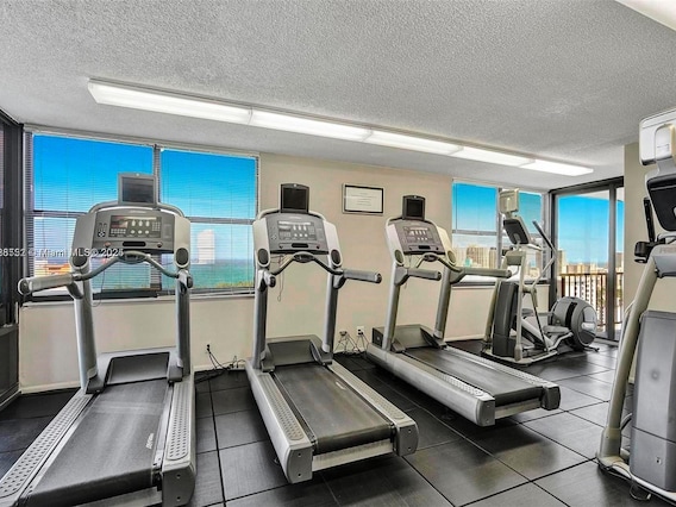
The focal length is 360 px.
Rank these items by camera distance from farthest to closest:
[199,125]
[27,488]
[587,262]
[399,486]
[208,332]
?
[587,262] > [208,332] > [199,125] > [399,486] > [27,488]

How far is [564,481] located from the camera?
2.24 metres

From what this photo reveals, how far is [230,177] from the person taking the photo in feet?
15.1

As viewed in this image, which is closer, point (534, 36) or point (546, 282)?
point (534, 36)

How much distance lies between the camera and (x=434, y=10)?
1894 mm

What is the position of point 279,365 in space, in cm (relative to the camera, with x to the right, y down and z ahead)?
(-59, 114, 370)

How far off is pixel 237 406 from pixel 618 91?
4.16m

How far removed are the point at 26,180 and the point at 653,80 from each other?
5630mm

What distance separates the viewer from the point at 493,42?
2.17 metres

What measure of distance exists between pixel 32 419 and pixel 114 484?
190 cm

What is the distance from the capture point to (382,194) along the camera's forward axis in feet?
17.4

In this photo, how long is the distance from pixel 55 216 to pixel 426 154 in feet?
13.7

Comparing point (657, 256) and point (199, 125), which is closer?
point (657, 256)

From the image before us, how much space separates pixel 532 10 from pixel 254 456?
3228mm

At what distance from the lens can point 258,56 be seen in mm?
2410

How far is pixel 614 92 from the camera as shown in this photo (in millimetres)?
2767

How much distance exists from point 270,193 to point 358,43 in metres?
2.70

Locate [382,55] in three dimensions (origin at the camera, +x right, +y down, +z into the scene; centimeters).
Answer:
(30, -130, 237)

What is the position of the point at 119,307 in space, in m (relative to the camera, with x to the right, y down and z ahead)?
(-2.37, 0.59, 4.06)

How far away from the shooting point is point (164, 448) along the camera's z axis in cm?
221

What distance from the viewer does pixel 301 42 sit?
7.36 feet

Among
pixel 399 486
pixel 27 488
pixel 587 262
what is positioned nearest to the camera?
pixel 27 488

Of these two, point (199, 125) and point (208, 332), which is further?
point (208, 332)
